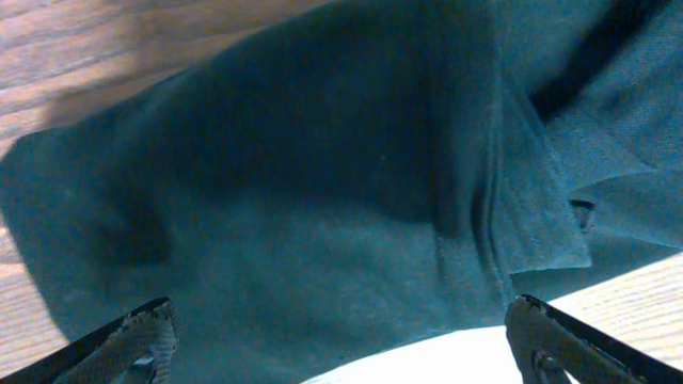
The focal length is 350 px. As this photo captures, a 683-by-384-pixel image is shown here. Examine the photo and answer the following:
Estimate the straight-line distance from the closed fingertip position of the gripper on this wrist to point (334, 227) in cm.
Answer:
5.1

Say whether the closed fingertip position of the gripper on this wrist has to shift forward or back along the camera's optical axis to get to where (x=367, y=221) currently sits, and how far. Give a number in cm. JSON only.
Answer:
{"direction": "forward", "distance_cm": 4.7}

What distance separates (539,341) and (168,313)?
0.303ft

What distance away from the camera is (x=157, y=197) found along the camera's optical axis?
5.58 inches

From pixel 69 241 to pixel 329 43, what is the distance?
13.6 cm

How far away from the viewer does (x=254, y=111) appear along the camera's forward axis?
0.438 ft

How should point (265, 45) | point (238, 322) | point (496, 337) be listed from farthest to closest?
point (496, 337) → point (238, 322) → point (265, 45)

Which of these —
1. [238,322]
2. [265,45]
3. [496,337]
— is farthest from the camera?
[496,337]

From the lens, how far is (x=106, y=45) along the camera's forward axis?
0.133 metres

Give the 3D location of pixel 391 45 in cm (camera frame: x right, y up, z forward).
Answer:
(1.8, 5.6, 13.1)

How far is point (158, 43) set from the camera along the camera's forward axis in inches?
5.29

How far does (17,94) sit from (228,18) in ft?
0.291

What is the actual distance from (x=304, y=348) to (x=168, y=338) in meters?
0.085

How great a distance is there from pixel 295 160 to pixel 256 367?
0.103 m

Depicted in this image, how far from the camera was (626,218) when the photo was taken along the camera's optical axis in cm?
15.3

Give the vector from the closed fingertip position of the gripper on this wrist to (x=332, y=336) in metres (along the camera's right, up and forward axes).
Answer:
(-0.005, -0.033, 0.066)

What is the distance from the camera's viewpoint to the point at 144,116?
0.441 ft

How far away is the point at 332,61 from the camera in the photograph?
13.1cm

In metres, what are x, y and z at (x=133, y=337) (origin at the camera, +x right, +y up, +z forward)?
(-0.046, -0.032, 0.075)

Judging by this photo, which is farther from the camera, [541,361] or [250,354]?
[250,354]

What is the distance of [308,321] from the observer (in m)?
0.157

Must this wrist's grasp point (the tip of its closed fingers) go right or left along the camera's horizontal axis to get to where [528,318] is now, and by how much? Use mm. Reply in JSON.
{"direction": "right", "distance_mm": 47}

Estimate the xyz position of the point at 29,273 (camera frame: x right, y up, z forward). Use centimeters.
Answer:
(-13.7, -3.5, 14.9)

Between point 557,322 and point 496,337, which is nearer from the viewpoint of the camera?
point 557,322

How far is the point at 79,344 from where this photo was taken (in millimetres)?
65

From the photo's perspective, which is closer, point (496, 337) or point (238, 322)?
point (238, 322)
